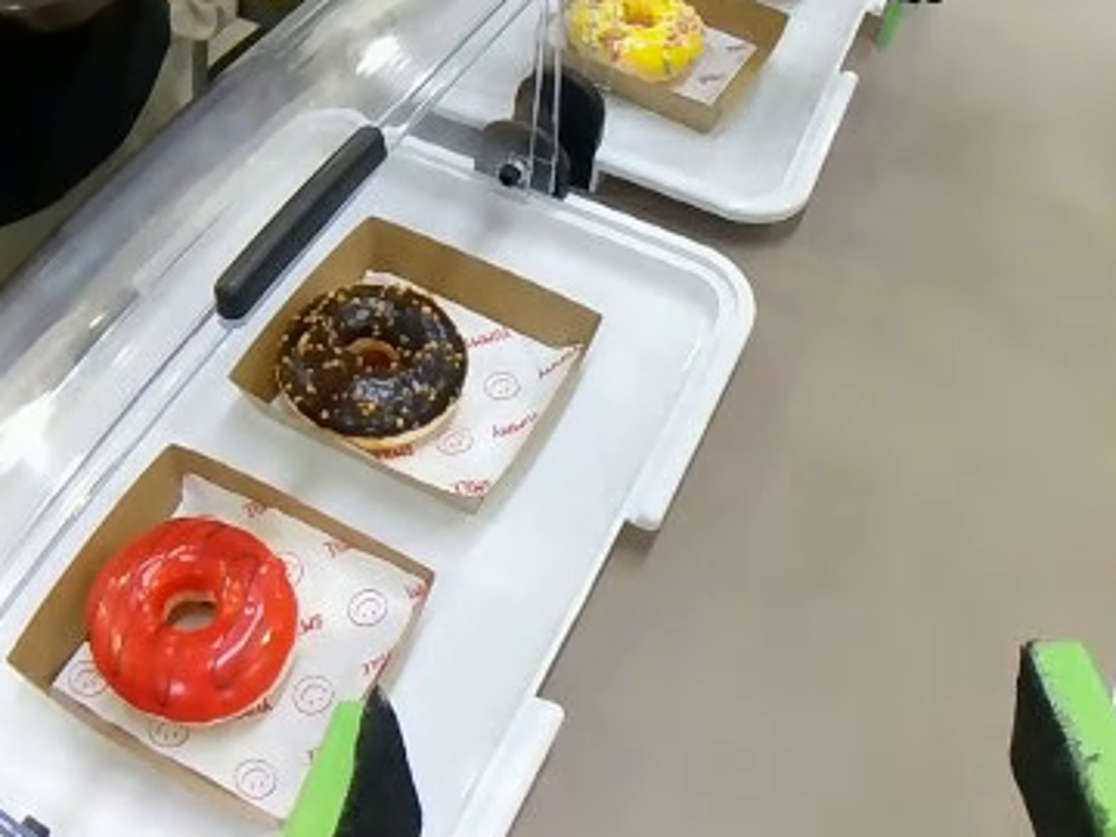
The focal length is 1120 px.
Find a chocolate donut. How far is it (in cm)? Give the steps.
Pixel: (373, 358)
Edge pixels: (296, 323), (454, 402)
Apparent size = √((454 − 296)² + (402 − 323)²) = 177 px
True size ≈ 8.7 cm
Depth = focal length × true size ÷ apparent size = 1120 × 8.7 ÷ 177 = 55.1 cm
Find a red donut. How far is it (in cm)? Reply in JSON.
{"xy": [209, 674], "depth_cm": 42.1}
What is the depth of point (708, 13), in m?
0.791
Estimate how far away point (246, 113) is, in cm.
42.0
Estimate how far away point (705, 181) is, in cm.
68.3
